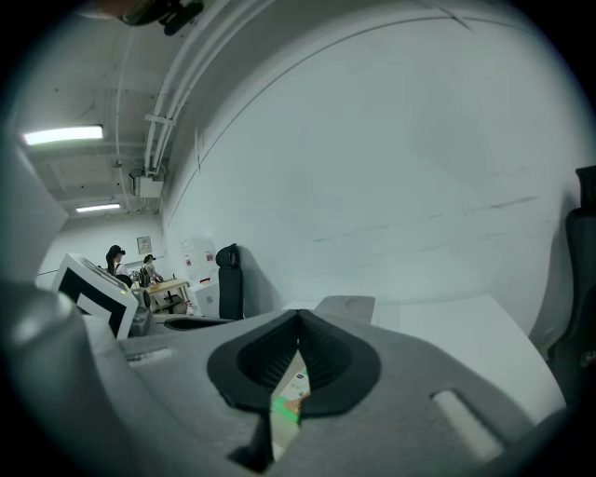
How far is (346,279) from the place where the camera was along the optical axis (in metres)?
0.59

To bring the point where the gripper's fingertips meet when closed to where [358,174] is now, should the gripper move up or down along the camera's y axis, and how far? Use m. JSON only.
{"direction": "up", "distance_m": 0.305}

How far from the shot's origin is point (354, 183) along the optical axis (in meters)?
0.52

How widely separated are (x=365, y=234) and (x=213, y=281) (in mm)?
1349

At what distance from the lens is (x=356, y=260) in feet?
1.82

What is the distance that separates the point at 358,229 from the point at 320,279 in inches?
11.55

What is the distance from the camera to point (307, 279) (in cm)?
70.1

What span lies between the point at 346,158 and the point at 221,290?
121.8 cm

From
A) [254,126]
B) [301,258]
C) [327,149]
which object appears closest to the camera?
[327,149]

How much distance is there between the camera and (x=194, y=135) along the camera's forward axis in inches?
56.50

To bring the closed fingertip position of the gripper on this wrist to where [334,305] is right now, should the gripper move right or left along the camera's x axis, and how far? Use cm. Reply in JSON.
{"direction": "right", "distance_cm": 13.0}

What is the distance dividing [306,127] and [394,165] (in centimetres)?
45.5

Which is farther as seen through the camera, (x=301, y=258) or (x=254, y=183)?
(x=254, y=183)

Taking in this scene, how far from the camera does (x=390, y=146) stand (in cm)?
42.0

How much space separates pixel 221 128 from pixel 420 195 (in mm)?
1602

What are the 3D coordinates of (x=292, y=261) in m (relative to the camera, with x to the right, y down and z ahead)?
(-0.035, 0.123, 0.740)

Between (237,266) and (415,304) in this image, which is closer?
(415,304)

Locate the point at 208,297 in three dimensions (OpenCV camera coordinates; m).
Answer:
(-0.838, 0.546, 1.100)

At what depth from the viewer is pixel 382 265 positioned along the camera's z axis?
497mm

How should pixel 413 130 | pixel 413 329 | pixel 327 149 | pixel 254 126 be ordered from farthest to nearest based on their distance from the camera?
pixel 254 126, pixel 327 149, pixel 413 130, pixel 413 329

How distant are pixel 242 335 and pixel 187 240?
58.63 inches

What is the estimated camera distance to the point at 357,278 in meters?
0.56

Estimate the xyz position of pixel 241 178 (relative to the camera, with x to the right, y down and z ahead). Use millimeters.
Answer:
(-406, -420, 902)

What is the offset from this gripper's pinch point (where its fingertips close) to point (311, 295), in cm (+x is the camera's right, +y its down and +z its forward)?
(7.0, 24.8, 59.4)

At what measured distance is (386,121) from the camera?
0.40m

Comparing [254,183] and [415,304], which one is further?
[254,183]

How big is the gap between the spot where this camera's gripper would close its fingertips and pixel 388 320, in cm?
49.3
